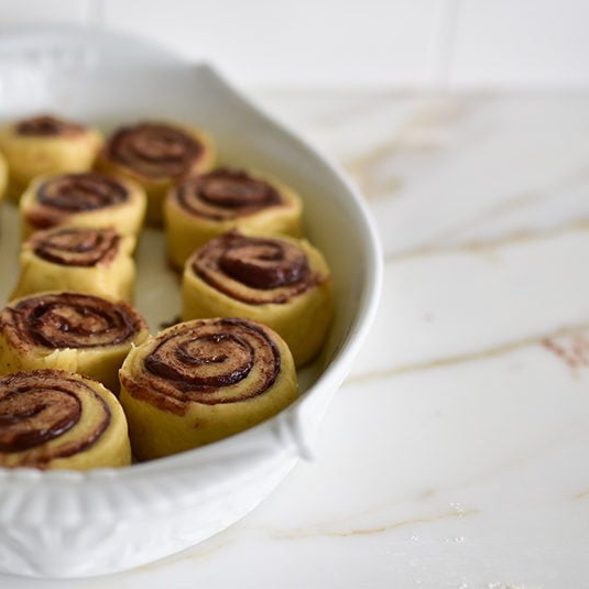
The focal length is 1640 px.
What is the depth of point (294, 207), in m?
0.648
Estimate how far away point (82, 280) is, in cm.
60.4
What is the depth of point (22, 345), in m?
0.558
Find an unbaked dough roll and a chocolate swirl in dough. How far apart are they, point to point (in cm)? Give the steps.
Unbaked dough roll: pixel (40, 423), depth: about 50.7 cm
Chocolate swirl in dough: pixel (207, 364), depth: about 54.1 cm
Gap across the image: about 5.5 cm
Depth gap = 54.1 - 50.7 = 3.4 cm
Straight-line distance = sqrt(gap across the image^2 + depth gap^2) = sqrt(5.5^2 + 3.4^2) = 6.5 cm
